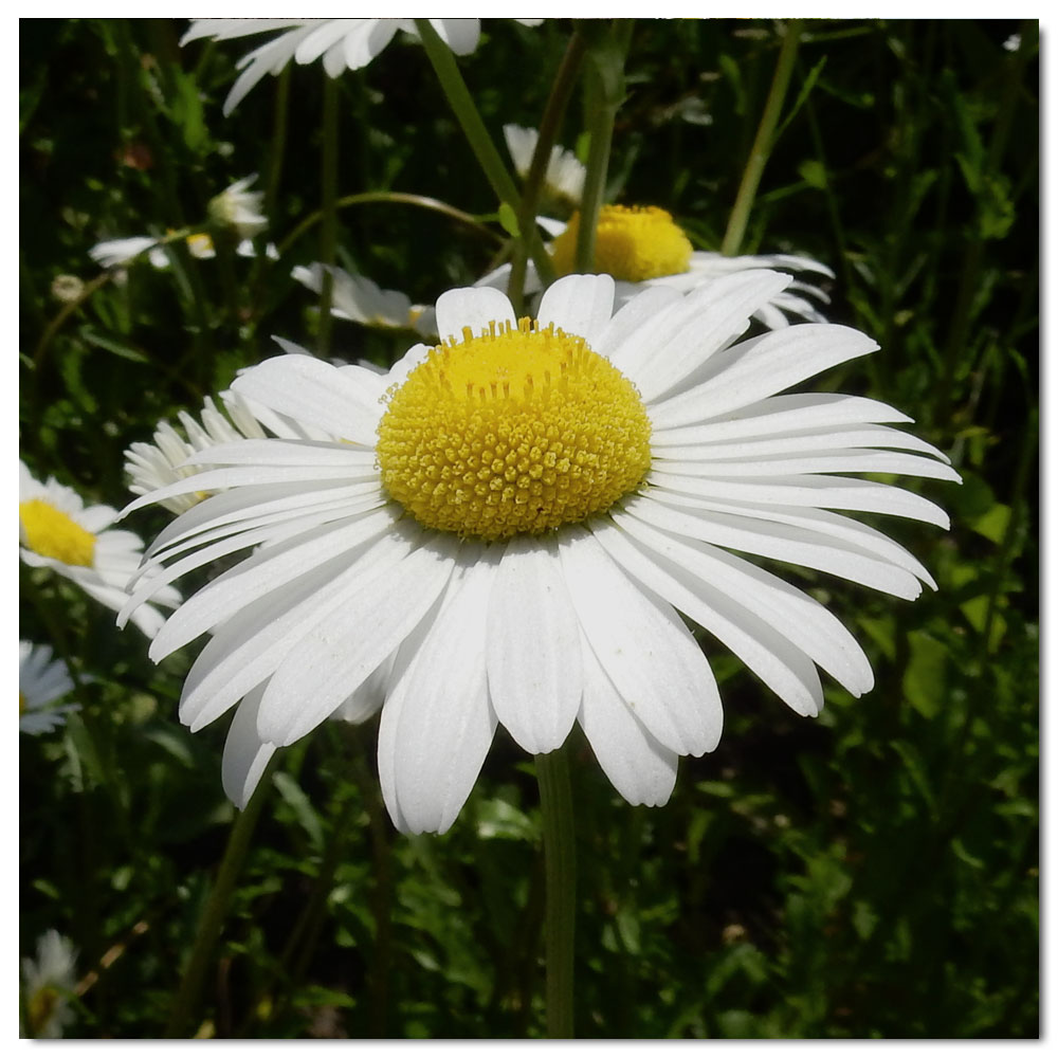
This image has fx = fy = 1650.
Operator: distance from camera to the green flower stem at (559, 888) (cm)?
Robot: 12 cm, roughly.
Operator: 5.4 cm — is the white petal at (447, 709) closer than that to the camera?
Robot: no
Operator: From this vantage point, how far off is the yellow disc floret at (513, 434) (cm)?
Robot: Depth: 12 cm.
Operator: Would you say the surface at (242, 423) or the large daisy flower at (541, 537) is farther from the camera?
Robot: The surface at (242, 423) is more distant.
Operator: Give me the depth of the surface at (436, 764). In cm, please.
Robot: It's roughly 11 cm from the lens.
